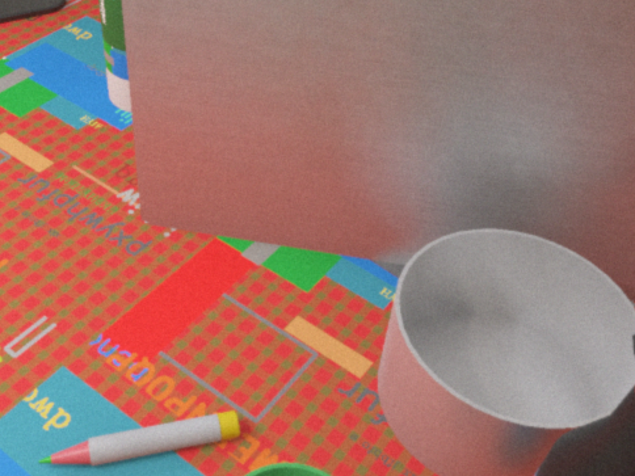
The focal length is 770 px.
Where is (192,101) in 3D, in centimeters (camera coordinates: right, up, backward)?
(-9.7, 10.6, -58.8)

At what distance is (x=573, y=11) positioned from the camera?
0.503 metres

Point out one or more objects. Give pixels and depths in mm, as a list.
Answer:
- pot (530,356): 626 mm
- bottle (614,467): 372 mm
- marker (150,439): 524 mm

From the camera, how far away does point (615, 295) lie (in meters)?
0.562

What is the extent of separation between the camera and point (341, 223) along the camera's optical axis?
66.0 cm

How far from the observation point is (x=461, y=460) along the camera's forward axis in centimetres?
52.3

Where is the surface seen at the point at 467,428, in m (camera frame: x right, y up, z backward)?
(0.095, -0.121, -0.495)

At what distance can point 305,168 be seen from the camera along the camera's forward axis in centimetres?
62.2

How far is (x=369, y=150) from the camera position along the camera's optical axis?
0.601 m

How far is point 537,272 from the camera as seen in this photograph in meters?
0.608

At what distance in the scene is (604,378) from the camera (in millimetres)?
581

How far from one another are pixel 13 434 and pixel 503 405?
14.15 inches
